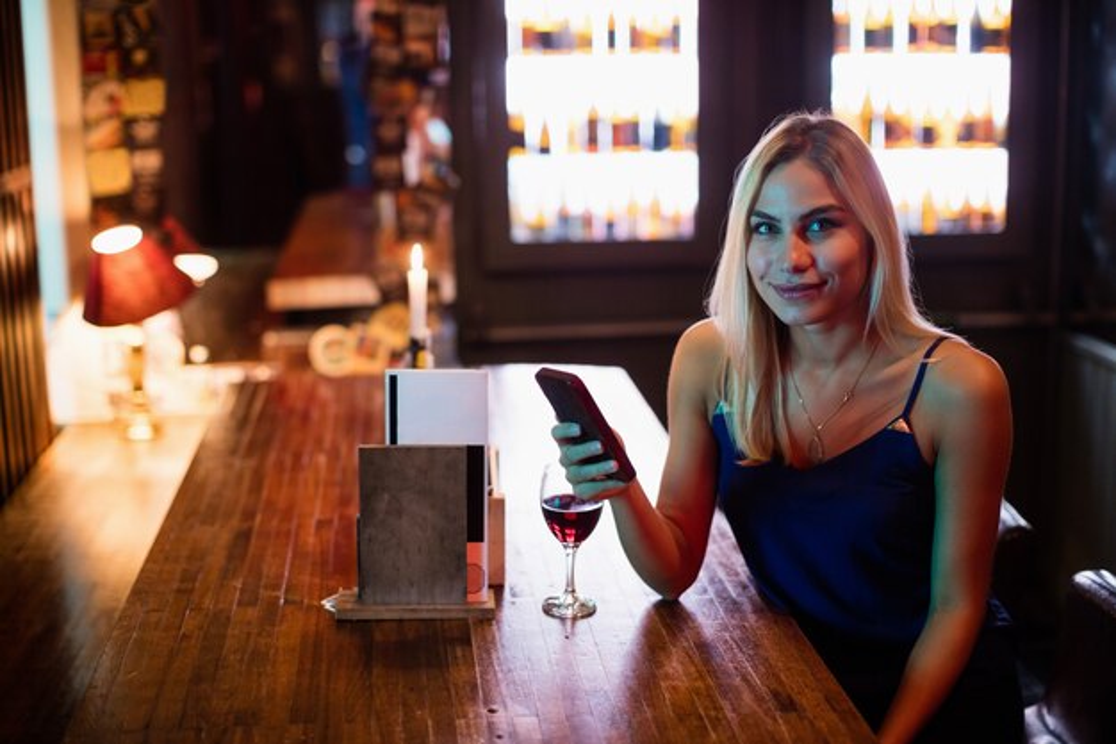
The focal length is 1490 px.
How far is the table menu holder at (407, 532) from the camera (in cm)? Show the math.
Edges: (407, 445), (407, 619)
True span: about 24.6 cm
Apparent span = 619 - 445 = 174 px
Distance = focal length * true span / apparent span = 1490 * 24.6 / 174 = 210.7 cm
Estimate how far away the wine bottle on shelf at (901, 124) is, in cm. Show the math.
Edges: (891, 105), (891, 147)
True span: about 14.4 cm
Apparent span = 147 - 105 = 42 px
Distance = focal length * true span / apparent span = 1490 * 14.4 / 42 = 510.9 cm
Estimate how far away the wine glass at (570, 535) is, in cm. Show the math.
Edges: (556, 462), (546, 615)
True span: about 21.1 cm
Apparent span = sqrt((556 - 546)^2 + (615 - 462)^2) = 153 px
Distance = focal length * true span / apparent span = 1490 * 21.1 / 153 = 205.5 cm
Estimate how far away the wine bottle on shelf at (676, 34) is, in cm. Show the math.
Edges: (675, 16), (675, 52)
True span: about 12.1 cm
Apparent span = 52 - 16 = 36 px
Distance = focal length * true span / apparent span = 1490 * 12.1 / 36 = 500.8 cm
